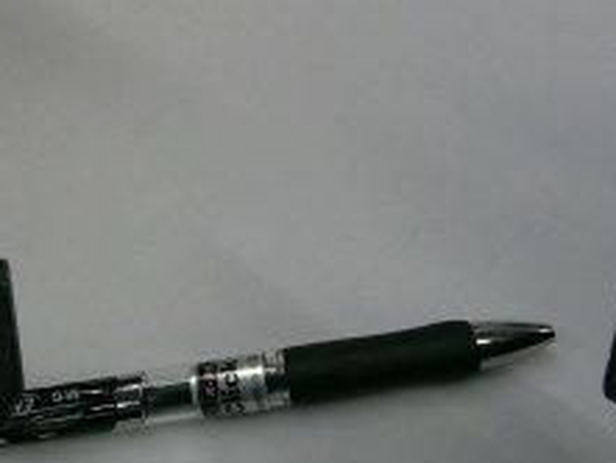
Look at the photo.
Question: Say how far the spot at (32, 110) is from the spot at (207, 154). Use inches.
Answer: I get 2.5 in.

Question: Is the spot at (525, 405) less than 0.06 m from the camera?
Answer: Nope.

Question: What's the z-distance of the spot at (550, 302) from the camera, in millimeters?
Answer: Somewhere near 136 mm.

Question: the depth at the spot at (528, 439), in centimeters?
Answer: Approximately 12.2 cm.

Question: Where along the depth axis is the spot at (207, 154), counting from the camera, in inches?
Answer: The depth is 6.6 in.

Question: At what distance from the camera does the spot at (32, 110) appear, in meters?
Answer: The camera is 0.182 m from the spot at (32, 110).

